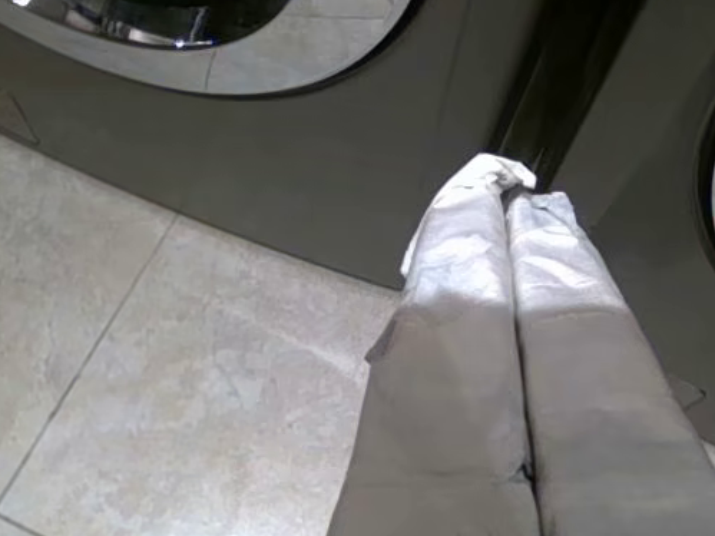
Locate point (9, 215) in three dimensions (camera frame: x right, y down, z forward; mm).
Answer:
(-423, -63, 1161)

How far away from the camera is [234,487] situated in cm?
102.7

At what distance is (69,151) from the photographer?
1.12 meters

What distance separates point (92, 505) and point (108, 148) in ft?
1.28

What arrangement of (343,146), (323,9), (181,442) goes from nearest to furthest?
(323,9) → (343,146) → (181,442)

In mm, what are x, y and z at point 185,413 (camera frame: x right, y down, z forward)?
(-192, 164, 1061)

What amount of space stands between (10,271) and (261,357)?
0.32m

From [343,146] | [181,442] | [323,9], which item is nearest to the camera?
[323,9]

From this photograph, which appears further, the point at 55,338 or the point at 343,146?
the point at 55,338

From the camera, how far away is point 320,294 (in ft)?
3.63

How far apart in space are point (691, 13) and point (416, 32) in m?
0.19

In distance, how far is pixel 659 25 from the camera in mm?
514

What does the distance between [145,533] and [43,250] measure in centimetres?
36.4

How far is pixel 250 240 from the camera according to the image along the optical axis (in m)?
1.14

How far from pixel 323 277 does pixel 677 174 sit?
56.8 centimetres

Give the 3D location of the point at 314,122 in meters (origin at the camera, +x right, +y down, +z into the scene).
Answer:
(-0.036, -0.122, 0.788)

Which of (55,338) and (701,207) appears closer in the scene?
(701,207)

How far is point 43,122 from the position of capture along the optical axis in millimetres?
1069

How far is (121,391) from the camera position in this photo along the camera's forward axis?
3.521 ft

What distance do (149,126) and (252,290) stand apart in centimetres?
25.7

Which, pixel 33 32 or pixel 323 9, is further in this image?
pixel 33 32

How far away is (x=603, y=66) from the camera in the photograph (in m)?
0.58

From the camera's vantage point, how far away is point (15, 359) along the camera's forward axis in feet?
3.58
